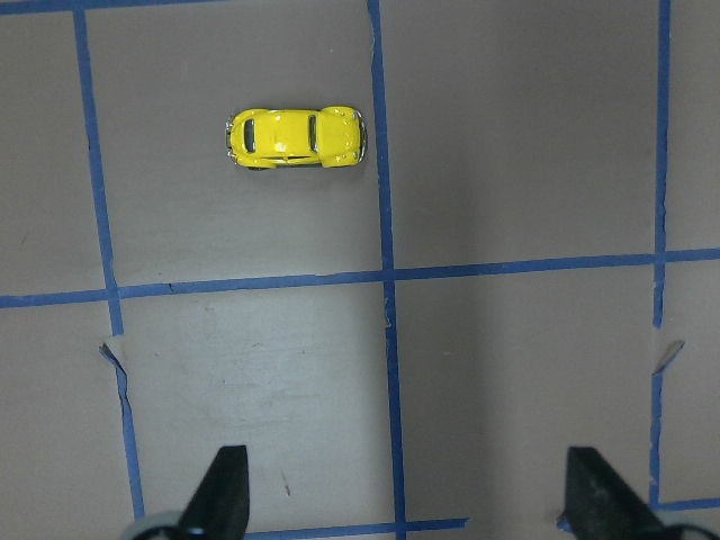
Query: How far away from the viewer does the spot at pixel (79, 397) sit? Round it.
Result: 47 cm
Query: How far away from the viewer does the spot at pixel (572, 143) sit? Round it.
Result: 45 cm
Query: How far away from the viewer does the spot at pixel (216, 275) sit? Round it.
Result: 45 cm
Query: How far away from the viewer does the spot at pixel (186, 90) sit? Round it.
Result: 43 cm
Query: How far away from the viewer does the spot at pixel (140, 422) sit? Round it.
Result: 47 cm
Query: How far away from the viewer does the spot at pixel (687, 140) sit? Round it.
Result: 45 cm
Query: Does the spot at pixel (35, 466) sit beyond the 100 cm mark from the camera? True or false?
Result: false
